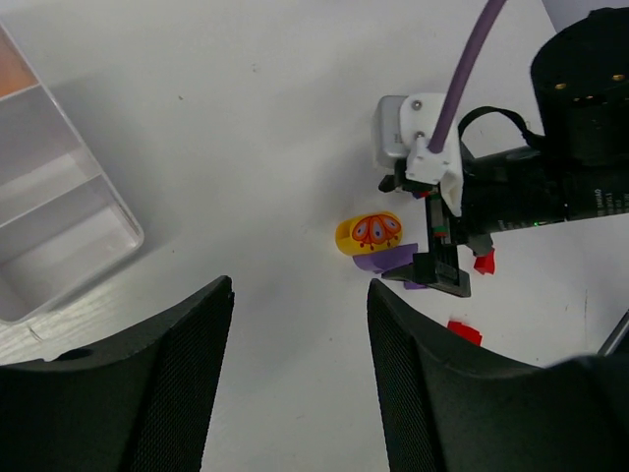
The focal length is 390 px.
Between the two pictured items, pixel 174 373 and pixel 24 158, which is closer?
pixel 174 373

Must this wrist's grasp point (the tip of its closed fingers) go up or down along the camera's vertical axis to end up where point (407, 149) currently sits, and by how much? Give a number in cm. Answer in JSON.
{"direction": "up", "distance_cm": 6.6}

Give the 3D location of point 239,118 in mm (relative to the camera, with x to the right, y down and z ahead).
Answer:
(-72, -116, 372)

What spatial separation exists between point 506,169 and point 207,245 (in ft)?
0.81

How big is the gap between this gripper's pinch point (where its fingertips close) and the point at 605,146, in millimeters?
177

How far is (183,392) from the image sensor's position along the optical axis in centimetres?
9.6

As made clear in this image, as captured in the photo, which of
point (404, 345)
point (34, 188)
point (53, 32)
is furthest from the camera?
point (53, 32)

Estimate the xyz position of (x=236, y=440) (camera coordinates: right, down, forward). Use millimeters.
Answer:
(-68, 177, 336)

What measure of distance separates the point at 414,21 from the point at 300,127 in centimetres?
23.2

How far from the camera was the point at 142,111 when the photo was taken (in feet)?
1.10

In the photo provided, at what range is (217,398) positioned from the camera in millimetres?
333

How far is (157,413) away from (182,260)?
0.878ft

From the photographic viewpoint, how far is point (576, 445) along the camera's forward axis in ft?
0.12

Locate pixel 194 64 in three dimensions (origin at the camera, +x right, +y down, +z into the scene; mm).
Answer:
(-112, -163, 359)

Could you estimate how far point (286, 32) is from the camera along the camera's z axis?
1.328 ft

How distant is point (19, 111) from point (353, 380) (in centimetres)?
34.7

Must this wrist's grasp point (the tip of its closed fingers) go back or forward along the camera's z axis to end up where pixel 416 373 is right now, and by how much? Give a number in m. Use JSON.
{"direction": "back", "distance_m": 0.073}

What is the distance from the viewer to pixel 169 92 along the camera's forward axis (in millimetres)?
347

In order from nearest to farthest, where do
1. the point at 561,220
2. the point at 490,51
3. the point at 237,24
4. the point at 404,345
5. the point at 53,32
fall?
the point at 404,345, the point at 561,220, the point at 53,32, the point at 237,24, the point at 490,51

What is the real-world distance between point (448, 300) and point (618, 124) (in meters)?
0.30

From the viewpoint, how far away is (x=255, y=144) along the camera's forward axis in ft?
1.23

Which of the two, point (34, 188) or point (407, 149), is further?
point (34, 188)

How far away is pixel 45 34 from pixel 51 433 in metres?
0.37

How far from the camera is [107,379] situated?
2.40 inches

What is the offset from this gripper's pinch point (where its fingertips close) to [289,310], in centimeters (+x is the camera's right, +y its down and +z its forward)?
(-1.7, 5.1, 22.1)

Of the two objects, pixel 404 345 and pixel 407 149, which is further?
pixel 407 149

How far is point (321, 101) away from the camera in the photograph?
41.3 centimetres
